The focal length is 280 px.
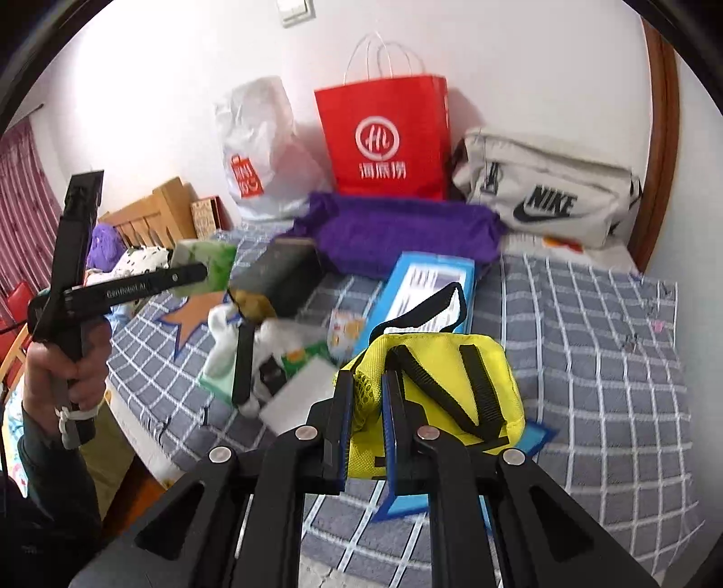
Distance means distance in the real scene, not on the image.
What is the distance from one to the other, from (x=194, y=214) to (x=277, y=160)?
656 millimetres

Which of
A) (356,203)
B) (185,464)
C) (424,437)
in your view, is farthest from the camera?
(356,203)

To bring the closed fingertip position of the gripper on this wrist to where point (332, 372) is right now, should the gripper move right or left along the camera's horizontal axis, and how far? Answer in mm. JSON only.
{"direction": "left", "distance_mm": 32}

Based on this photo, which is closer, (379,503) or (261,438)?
(379,503)

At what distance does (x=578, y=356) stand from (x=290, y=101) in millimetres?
770

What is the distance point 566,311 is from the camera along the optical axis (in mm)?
298

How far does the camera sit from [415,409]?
0.288 ft

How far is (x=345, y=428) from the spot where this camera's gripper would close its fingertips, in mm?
53

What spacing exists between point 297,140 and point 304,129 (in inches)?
4.36

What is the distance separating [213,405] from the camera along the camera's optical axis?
27.4cm

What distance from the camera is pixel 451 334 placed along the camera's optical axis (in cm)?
14.1

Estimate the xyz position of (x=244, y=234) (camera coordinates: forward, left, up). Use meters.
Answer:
(0.576, 0.281, 0.167)

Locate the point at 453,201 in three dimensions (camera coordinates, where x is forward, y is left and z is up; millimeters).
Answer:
(474, -161, 198)

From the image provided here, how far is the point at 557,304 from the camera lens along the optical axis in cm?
30.9

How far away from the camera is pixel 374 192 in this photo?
0.533 m

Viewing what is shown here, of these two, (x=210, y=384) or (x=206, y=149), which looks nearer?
(x=210, y=384)

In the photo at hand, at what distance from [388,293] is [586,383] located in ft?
0.790

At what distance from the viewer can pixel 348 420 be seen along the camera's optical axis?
0.267ft

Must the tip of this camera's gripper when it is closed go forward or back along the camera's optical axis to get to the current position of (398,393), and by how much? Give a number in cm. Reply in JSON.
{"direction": "back", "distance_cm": 3.5}

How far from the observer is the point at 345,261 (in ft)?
1.278

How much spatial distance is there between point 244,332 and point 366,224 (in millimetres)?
304

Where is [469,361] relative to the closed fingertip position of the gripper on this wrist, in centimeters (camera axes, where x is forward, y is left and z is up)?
(0.3, -5.0, 0.9)

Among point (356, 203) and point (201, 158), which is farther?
point (201, 158)

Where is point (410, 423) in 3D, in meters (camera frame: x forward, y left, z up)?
(0.080, -0.013, -0.036)

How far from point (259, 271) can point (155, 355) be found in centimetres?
23.2

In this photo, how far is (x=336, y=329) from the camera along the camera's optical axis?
30.7cm

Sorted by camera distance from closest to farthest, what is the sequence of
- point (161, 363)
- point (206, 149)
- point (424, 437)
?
point (424, 437), point (161, 363), point (206, 149)
